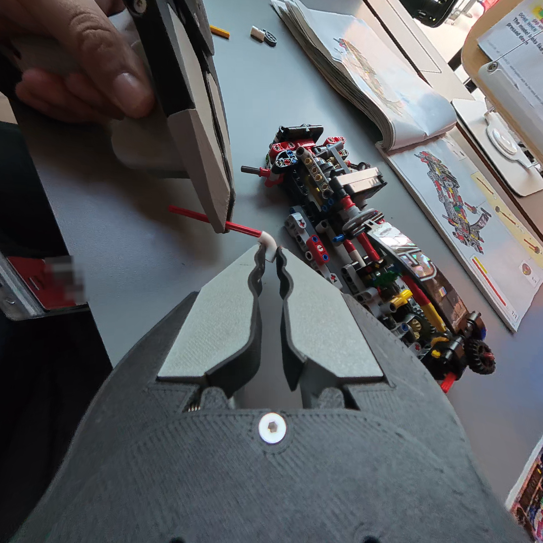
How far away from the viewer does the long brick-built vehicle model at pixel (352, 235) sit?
About 16.0 cm.
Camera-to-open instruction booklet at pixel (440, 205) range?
I'd estimate 28.5 cm.
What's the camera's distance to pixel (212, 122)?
About 13.6 cm from the camera.
